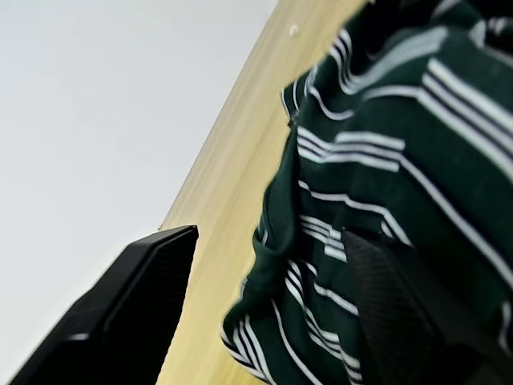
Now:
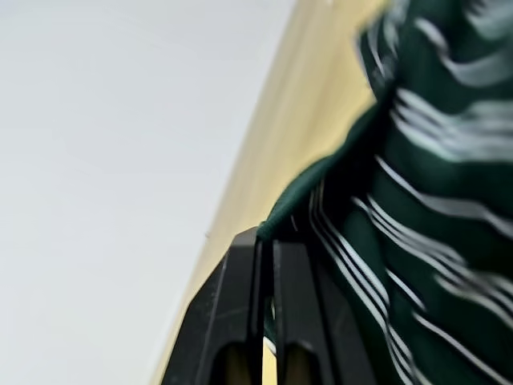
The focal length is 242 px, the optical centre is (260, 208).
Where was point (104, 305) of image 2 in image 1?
[38, 297]
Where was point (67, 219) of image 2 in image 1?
[4, 203]
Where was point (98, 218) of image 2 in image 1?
[40, 205]
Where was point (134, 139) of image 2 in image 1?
[88, 126]
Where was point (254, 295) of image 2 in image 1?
on the gripper
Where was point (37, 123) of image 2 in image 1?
out of view
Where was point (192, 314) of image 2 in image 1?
on the gripper
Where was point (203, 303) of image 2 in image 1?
on the gripper
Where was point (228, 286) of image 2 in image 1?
on the gripper
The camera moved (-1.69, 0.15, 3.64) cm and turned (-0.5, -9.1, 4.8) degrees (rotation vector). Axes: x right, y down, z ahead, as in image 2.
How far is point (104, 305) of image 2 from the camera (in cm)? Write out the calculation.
Match in image 1: (38, 297)
Lens distortion: small
Without the rotation = (38, 297) rotated by (0.5, 9.1, -4.8) degrees = (108, 299)
Disparity in y = 299 - 305 = -6 px, too small to triangulate
Depth: about 65.7 cm
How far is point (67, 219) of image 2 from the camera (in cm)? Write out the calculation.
Match in image 1: (4, 203)
Lens distortion: small
Without the rotation = (4, 203) rotated by (0.5, 9.1, -4.8) degrees = (75, 219)
Disparity in x = 75 - 67 = 8 px, too small to triangulate
Depth: about 61.3 cm
